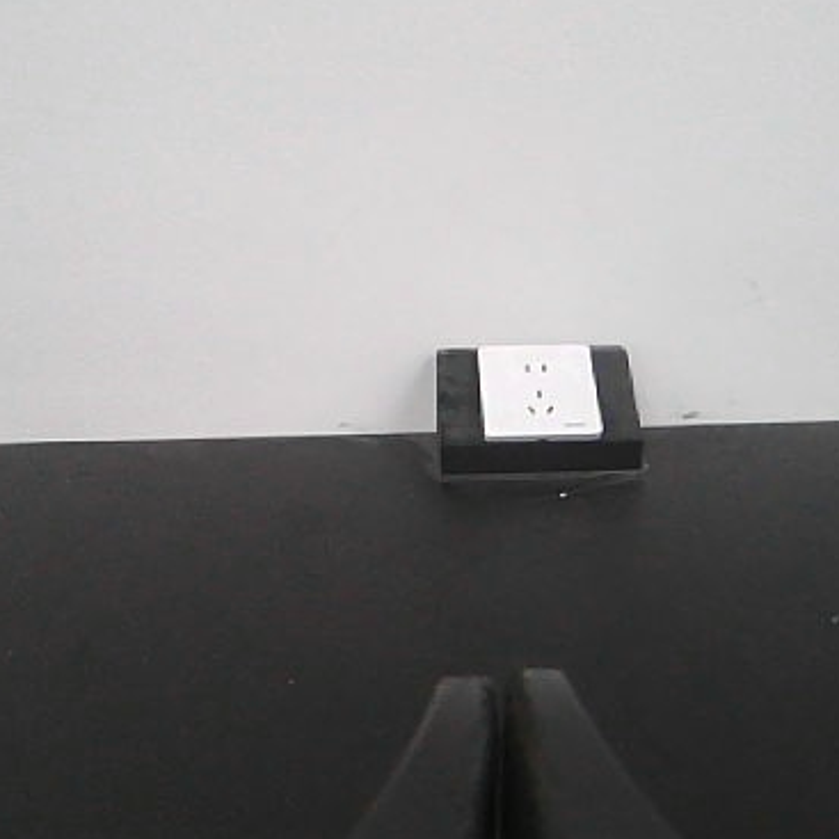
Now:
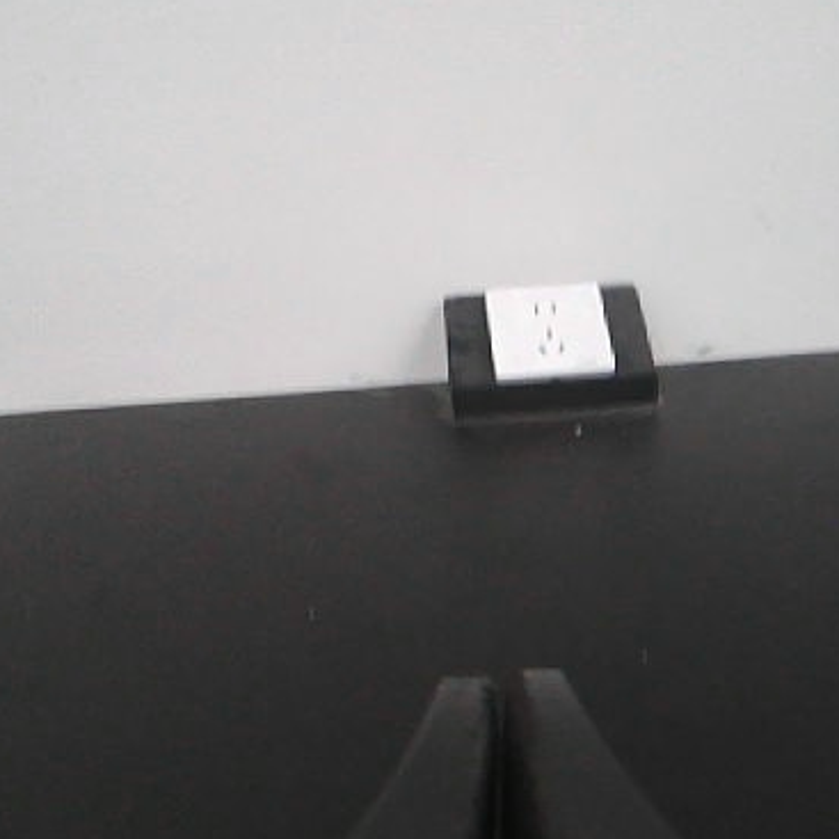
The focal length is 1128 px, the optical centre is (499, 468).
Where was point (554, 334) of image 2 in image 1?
[544, 394]
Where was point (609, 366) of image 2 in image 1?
[596, 429]
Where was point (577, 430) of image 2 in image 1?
[562, 492]
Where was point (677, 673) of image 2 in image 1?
[651, 756]
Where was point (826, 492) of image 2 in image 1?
[805, 571]
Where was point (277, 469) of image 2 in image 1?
[262, 517]
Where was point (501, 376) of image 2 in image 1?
[490, 433]
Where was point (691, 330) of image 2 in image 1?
[678, 395]
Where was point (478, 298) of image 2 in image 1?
[471, 353]
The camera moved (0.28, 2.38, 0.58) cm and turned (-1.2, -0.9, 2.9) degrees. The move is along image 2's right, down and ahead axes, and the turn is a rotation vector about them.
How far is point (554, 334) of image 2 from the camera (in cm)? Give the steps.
In image 1: (544, 394)
Lens distortion: small
Corrected for the turn = (544, 394) rotated by (1.2, 0.9, -2.9) degrees = (557, 368)
Shift in y = 368 - 334 = 34 px
Pixels from centre = 368 - 468 = -100 px
Depth = (focal length · move down - pixels from centre · move ahead) / shift = (1128 · 2.38 - (-100) · 0.58) / 34 = (2684.64 - (-58)) / 34 = 2742.64 / 34 = 80.7 cm
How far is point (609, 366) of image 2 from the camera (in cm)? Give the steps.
In image 1: (596, 429)
Lens distortion: small
Corrected for the turn = (596, 429) rotated by (1.2, 0.9, -2.9) degrees = (611, 400)
Shift in y = 400 - 366 = 34 px
Pixels from centre = 400 - 468 = -68 px
Depth = (focal length · move down - pixels from centre · move ahead) / shift = (1128 · 2.38 - (-68) · 0.58) / 34 = (2684.64 - (-39.44)) / 34 = 2724.08 / 34 = 80.1 cm
